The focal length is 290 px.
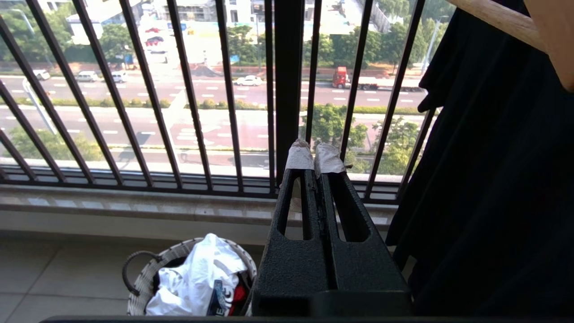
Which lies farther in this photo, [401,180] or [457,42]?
[401,180]

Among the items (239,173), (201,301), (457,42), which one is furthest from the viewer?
(239,173)

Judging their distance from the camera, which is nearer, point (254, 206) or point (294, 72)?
point (294, 72)

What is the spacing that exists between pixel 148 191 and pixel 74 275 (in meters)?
0.497

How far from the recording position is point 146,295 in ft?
2.991

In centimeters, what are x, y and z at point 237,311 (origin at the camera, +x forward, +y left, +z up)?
(86.0, 15.2, -43.7)

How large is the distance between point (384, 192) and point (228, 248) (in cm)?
64.6

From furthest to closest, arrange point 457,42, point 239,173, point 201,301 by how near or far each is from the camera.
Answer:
point 239,173
point 201,301
point 457,42

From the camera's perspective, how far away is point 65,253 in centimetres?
131.7

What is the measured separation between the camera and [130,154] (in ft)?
3.776

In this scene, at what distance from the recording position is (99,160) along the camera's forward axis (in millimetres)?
1184

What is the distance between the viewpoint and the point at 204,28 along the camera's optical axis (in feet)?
2.632

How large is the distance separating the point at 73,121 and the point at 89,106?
0.118 metres

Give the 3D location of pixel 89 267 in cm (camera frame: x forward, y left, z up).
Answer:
(127.1, 87.6, -45.4)

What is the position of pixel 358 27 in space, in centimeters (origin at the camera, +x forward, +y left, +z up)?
(77.5, -18.3, 36.0)

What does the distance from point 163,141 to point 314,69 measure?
58.6cm

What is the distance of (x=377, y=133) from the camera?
39.54 inches

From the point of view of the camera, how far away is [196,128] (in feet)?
3.275

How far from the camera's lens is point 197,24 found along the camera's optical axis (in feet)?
2.604

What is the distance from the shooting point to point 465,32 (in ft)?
1.536

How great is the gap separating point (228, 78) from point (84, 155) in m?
0.734

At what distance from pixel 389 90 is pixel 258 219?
668 millimetres

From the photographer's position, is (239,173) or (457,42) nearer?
(457,42)
